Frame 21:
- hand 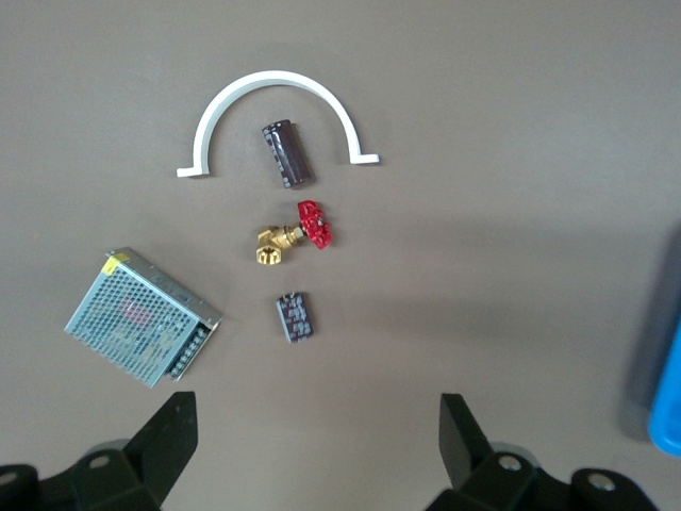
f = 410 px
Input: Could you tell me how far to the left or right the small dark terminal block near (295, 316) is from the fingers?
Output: The TCP must translate sideways to align with the small dark terminal block near (295, 316), by 41 mm to the left.
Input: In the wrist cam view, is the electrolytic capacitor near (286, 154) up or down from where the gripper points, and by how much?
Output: For the arm to point straight at the electrolytic capacitor near (286, 154), its up/down shift in the gripper's own frame is 142 mm up.
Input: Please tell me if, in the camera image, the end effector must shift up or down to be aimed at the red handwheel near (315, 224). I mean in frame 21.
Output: To face the red handwheel near (315, 224) head-on, the arm should shift in its camera frame up.
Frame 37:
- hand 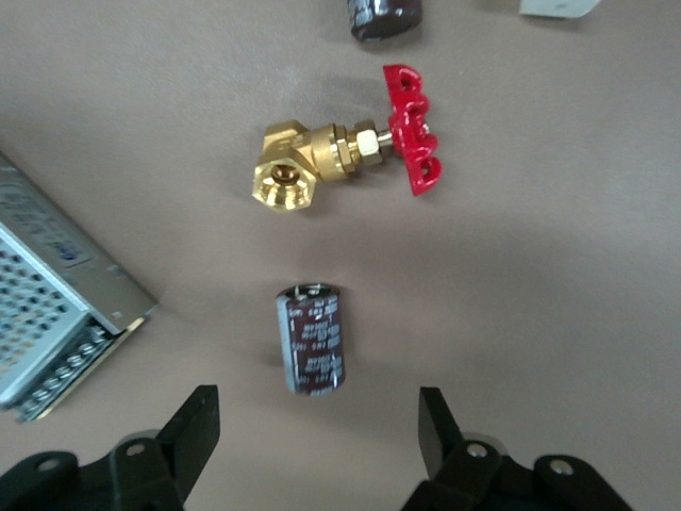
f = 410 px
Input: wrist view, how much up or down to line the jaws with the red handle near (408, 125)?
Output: Seen from the wrist camera, the red handle near (408, 125) sits off the gripper axis vertically, at 111 mm up.
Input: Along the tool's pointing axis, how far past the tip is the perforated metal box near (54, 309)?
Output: Counting only the direction the gripper points, the perforated metal box near (54, 309) is ahead of the jaw tips by 16 mm.
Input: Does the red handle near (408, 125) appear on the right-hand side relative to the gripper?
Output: Yes
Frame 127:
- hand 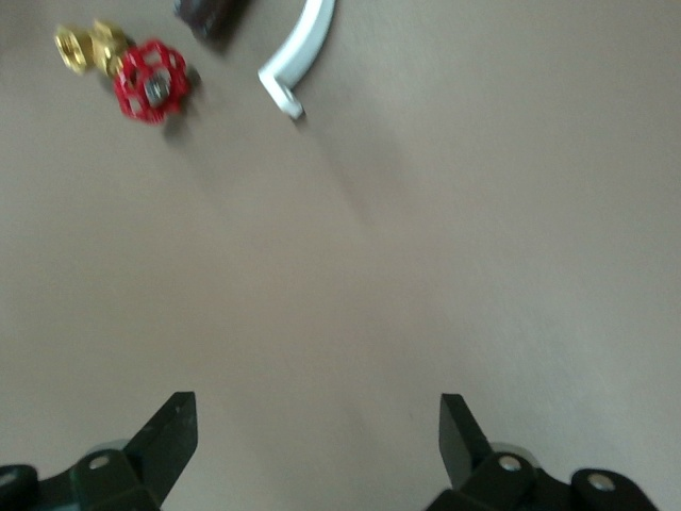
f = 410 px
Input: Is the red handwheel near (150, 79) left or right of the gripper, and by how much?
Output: The off-center distance of the red handwheel near (150, 79) from the gripper centerline is 106 mm to the left.
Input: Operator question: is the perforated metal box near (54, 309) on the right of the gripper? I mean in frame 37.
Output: No
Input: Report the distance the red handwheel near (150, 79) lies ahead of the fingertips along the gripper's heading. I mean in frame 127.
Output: The remaining forward travel before the fingers are even with the red handwheel near (150, 79) is 97 mm.
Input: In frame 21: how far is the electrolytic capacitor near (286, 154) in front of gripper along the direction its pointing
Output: The axial distance from the jaws to the electrolytic capacitor near (286, 154) is 244 mm.
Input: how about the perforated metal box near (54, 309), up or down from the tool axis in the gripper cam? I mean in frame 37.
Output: To aim directly at the perforated metal box near (54, 309), the end effector must shift, in its own camera frame, up.
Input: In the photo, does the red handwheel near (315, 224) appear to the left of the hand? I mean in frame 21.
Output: Yes
